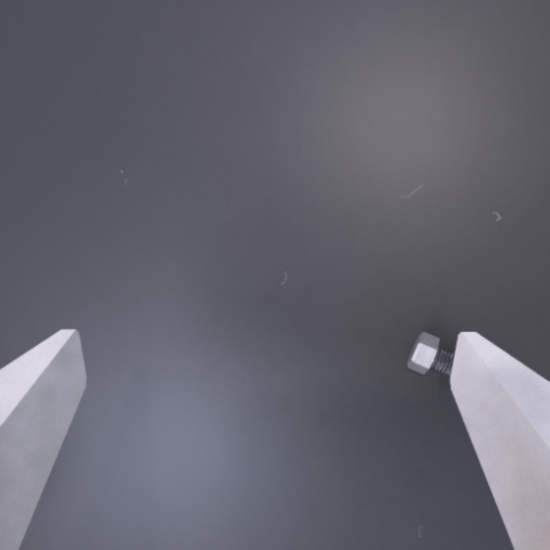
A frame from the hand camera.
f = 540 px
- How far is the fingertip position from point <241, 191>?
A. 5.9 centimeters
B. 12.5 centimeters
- A.
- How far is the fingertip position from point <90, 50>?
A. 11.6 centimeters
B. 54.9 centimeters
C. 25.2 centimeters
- A.
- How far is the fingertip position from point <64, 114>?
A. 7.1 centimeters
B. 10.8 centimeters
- B.
